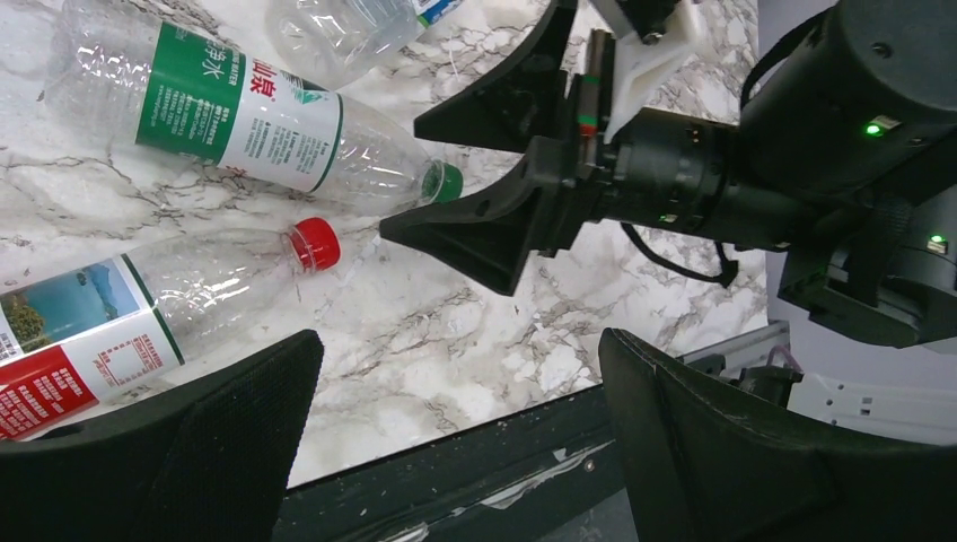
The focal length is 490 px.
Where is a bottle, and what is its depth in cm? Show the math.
Location: (117, 321)
Edges: (130, 252), (179, 364)
Apparent size = sqrt((179 - 130)^2 + (364 - 252)^2) = 122 px
Real size ≈ 5.8 cm
Depth = focal length * real size / apparent size = 490 * 5.8 / 122 = 23.3 cm
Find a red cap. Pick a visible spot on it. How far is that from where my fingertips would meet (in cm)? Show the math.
Where the fingertips would meet: pixel (458, 338), depth ≈ 14.9 cm
Red cap: pixel (314, 236), depth ≈ 28.7 cm
Ahead = object depth - fingertip depth = 28.7 - 14.9 = 13.8 cm
Right of the fingertips ≈ -9.2 cm
Down from the fingertips ≈ -4.2 cm
Distance = sqrt(ahead^2 + right^2 + down^2) = sqrt(13.8^2 + (-9.2)^2 + (-4.2)^2) = 17.1 cm
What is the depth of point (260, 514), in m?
0.108
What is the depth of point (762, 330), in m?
0.746
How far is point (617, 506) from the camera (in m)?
0.529
